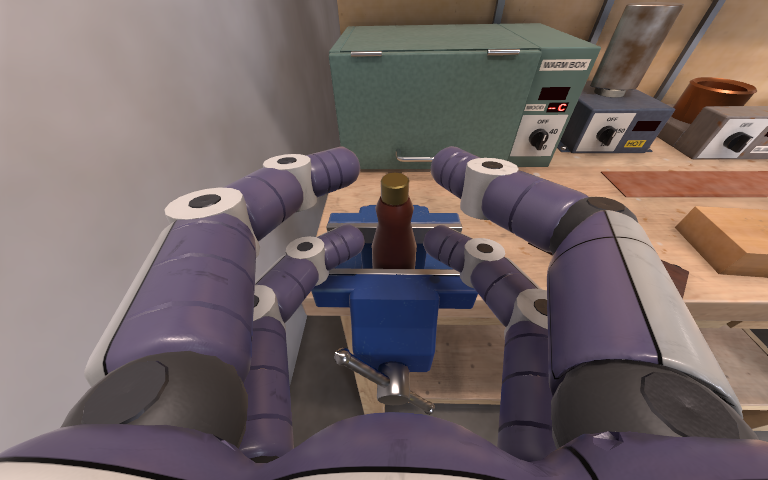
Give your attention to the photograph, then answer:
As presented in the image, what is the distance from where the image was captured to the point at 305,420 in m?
1.03

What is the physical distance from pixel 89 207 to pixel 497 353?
3.508ft

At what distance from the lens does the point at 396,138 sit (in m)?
0.55

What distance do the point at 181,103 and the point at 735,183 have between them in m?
1.10

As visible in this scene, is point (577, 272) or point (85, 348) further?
point (85, 348)

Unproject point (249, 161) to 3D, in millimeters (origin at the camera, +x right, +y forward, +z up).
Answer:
(-385, 793, 224)

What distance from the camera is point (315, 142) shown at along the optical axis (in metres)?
1.47

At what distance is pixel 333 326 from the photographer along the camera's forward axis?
4.271 ft

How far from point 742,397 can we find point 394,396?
1.29 metres

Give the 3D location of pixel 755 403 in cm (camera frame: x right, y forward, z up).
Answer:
(111.6, 83.4, -49.1)

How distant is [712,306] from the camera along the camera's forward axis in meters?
0.37

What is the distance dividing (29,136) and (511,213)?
1.653 feet

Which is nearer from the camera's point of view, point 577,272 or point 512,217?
point 577,272

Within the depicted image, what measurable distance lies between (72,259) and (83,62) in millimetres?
259

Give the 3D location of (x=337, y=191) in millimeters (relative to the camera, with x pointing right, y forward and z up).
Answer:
(-93, 555, 97)

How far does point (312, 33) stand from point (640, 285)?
1.76m

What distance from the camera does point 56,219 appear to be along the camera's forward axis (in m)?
0.34

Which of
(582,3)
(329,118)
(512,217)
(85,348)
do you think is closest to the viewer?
(512,217)

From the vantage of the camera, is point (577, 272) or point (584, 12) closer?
point (577, 272)

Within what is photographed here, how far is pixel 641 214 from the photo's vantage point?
0.49 meters

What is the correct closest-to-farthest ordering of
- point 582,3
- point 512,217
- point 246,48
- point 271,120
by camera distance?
point 512,217, point 582,3, point 246,48, point 271,120

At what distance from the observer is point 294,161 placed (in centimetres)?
15.2

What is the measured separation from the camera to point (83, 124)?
36.6cm
